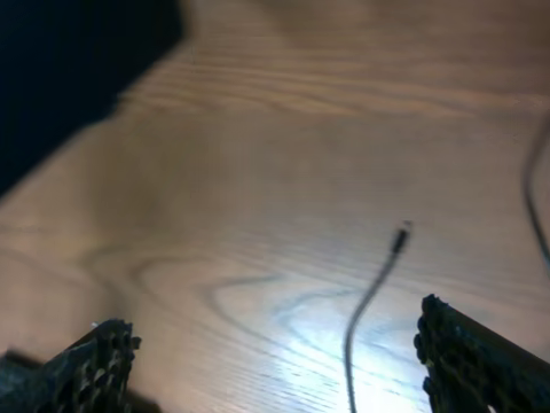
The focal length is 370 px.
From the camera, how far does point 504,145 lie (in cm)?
33.8

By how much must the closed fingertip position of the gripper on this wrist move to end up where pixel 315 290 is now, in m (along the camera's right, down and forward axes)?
(0.046, 0.054, 0.299)

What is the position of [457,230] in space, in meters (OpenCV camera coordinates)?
(0.168, 0.022, 0.348)

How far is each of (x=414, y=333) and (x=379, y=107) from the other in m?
0.223

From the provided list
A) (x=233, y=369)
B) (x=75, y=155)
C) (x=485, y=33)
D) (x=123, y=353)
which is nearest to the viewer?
(x=123, y=353)

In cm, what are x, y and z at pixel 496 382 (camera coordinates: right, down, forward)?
(3.8, 3.0, 6.6)

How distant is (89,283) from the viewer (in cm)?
51.3

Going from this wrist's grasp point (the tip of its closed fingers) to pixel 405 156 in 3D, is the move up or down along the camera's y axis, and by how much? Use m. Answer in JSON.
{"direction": "up", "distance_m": 0.083}

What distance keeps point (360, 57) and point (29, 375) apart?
0.622 m

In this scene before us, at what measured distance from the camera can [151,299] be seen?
1.546 ft

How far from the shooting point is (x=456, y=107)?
35.4 centimetres

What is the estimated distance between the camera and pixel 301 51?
0.414m

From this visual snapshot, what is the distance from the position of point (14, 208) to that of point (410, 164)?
60.0cm

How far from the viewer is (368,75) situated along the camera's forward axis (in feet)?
1.267

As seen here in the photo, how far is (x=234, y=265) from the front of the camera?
43.0 cm

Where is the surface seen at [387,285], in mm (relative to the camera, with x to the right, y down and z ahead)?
(110, 77, 368)

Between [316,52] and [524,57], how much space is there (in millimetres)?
194

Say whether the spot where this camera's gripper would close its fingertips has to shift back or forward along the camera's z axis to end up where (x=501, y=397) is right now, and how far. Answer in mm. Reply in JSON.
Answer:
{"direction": "back", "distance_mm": 31}

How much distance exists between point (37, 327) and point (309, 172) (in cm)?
48.2

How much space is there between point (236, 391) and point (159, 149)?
31.0cm

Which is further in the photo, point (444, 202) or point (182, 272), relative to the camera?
point (182, 272)

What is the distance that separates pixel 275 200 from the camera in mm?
416

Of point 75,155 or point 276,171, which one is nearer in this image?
point 276,171

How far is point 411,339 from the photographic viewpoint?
357mm

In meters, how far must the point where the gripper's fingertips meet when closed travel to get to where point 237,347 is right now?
0.353

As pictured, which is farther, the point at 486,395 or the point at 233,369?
the point at 233,369

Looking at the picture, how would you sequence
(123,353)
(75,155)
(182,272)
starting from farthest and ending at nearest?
(75,155) → (182,272) → (123,353)
